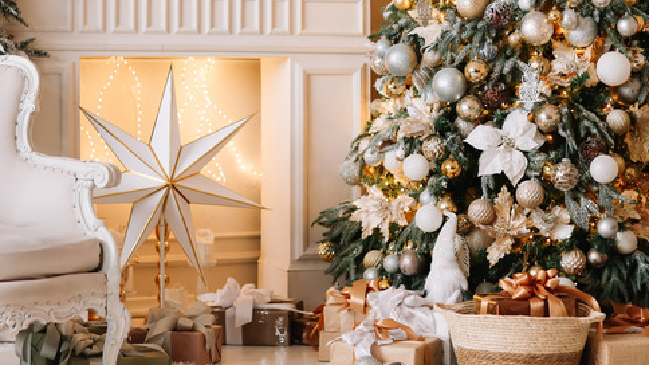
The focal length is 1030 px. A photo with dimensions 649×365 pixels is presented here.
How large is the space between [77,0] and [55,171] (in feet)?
3.23

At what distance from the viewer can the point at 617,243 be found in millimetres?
3515

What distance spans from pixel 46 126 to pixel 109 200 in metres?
0.58

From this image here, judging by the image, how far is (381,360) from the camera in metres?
3.22

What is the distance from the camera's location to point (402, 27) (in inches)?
152

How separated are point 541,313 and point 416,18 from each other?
4.04 ft

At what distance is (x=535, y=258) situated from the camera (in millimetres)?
3600

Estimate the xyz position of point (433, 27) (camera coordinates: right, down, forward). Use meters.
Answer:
(0.39, -0.56, 3.70)

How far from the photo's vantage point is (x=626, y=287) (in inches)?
140

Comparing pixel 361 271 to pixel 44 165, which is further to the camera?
pixel 361 271

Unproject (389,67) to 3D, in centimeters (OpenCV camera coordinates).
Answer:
(24, -42, 376)

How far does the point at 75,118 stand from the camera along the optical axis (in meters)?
4.03

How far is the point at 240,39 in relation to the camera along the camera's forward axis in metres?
4.13

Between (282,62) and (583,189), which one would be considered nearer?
(583,189)

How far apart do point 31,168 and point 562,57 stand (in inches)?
71.9

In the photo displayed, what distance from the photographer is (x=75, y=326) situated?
11.1 ft

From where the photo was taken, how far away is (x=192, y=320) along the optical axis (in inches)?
138

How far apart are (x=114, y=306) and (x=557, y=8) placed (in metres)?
1.77

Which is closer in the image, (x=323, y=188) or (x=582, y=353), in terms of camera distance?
(x=582, y=353)

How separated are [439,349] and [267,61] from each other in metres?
1.69

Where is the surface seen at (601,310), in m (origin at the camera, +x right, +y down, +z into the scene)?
(0.95, 0.44, 3.56)
